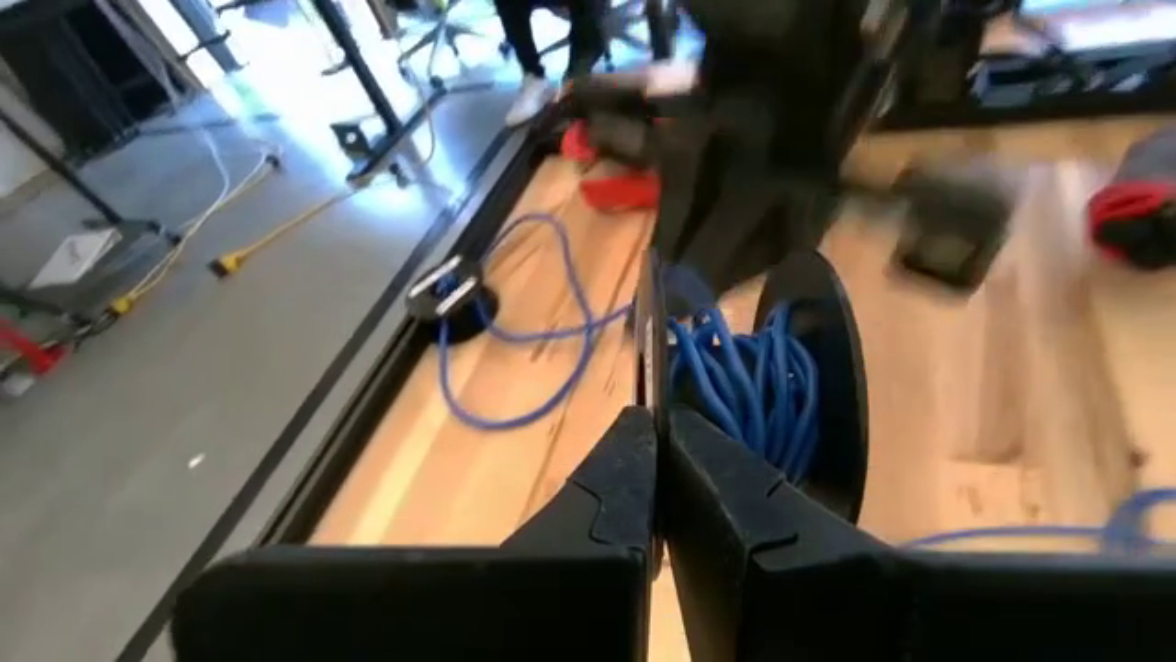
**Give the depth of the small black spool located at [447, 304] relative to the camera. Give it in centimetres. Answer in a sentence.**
The range from the camera to the small black spool located at [447, 304] is 46.5 centimetres.

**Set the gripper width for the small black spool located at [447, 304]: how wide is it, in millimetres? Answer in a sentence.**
In reality, the small black spool located at [447, 304] is 57 millimetres wide.

